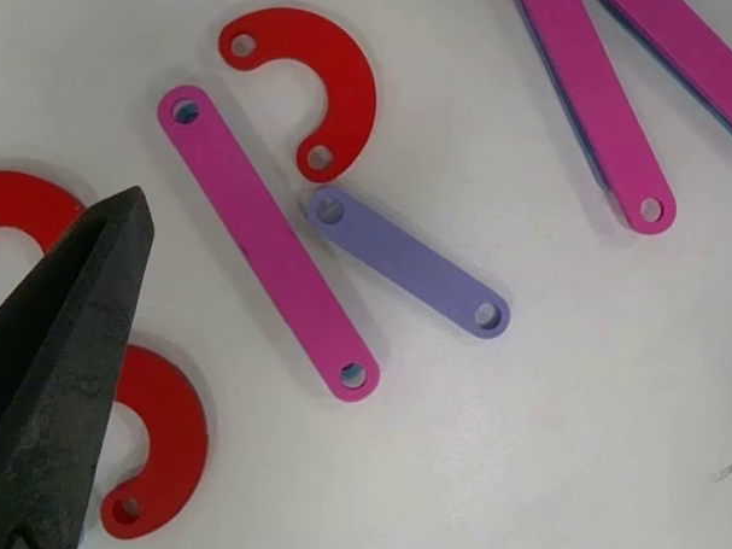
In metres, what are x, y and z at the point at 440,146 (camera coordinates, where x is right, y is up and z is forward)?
(0.029, 0.049, 0.296)

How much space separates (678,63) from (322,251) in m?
0.154

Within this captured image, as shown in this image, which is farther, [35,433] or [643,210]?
[643,210]

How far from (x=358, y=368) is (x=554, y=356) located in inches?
2.98

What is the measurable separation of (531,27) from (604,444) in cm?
16.5

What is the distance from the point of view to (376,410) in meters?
0.297

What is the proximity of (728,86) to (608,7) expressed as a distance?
5.5 centimetres

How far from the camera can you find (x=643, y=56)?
299 mm

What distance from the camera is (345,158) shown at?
0.951 feet

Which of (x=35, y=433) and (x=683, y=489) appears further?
(x=683, y=489)

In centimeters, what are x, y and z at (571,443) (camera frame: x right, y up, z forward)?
(8.0, -6.5, 30.1)

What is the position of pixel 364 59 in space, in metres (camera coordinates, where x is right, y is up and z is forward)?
(0.000, 0.081, 0.289)

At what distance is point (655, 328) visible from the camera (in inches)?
11.88

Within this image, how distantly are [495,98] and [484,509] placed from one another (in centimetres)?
15.8

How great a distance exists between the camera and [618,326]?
0.301 meters

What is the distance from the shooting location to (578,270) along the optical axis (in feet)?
0.984

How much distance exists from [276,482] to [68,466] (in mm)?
210

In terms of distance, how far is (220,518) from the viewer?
0.966 ft

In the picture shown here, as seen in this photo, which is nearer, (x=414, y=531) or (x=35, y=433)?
(x=35, y=433)

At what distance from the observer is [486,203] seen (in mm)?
297

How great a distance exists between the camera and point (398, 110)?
295mm
